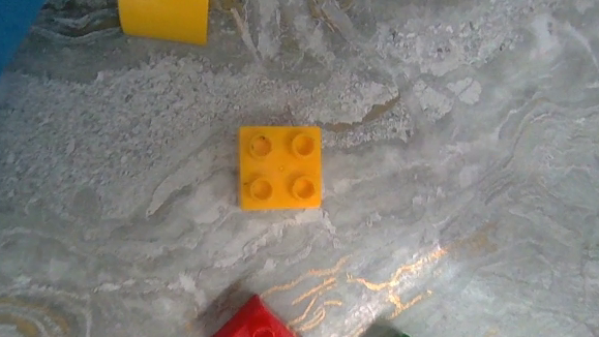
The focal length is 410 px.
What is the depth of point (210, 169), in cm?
16.9
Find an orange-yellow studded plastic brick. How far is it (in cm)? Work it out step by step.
Pixel: (278, 156)
Edge pixels: (280, 126), (280, 208)
Size in the image = 208 - 126 = 82 px
True size: about 3.1 cm
Depth = focal length * true size / size in the image = 410 * 3.1 / 82 = 15.5 cm
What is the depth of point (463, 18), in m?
0.179
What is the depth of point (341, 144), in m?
0.177
